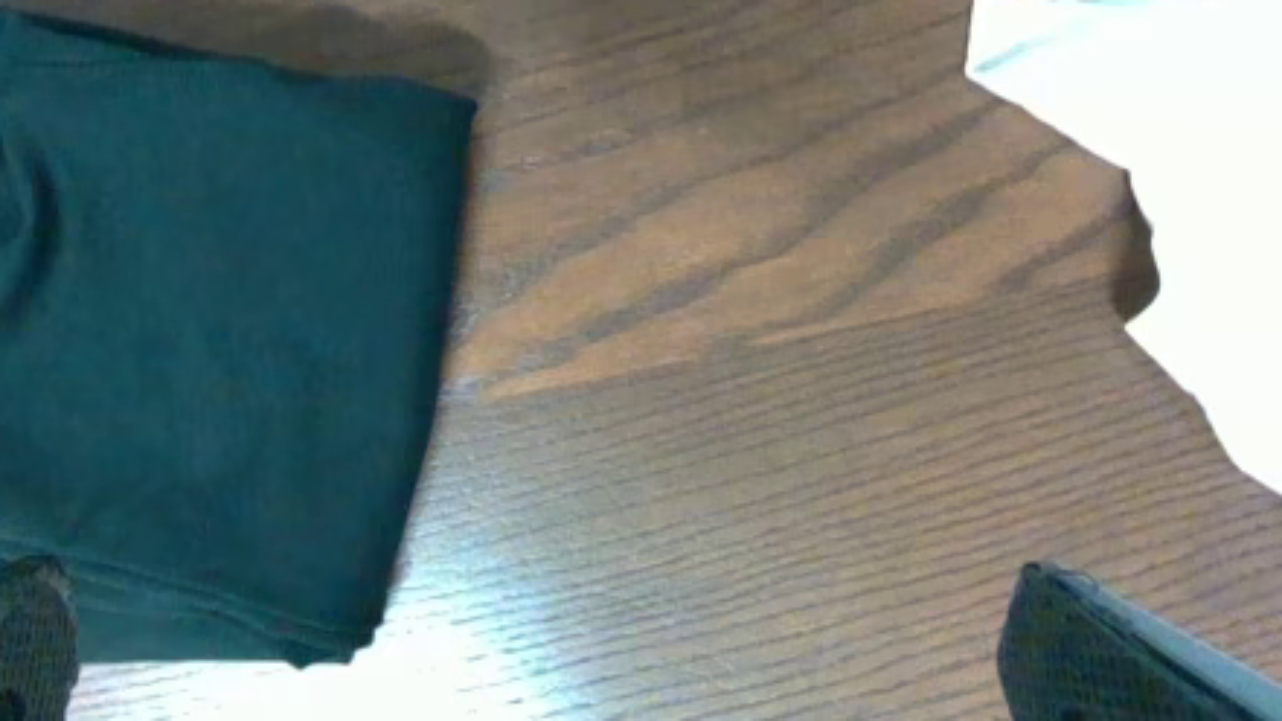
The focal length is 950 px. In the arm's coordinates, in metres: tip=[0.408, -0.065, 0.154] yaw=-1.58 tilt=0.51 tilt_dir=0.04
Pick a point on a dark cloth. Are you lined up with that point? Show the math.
Dark cloth: at (36, 254)
Where the gripper would land: (553, 468)
Gap right in the image ≈ -0.137 m
Gap up in the image ≈ 0.056 m
Image right, in the arm's axes = (cos(yaw), sin(yaw)) = (cos(-1.58), sin(-1.58)) = (-0.009, -1.000)
Image up, in the arm's axes = (-sin(yaw), cos(yaw)) = (1.000, -0.009)
Move = gap right * image right + gap up * image up = -0.137 * (-0.009, -1.000) + 0.056 * (1.000, -0.009) = (0.057, 0.136) m
New position = tip + move = (0.408, -0.065) + (0.057, 0.136) = (0.465, 0.071) m
Length of the move = sqrt(0.057^2 + 0.136^2) = 0.147 m
Lined up (within 0.02 m)? 0.147 >= 0.02, so no
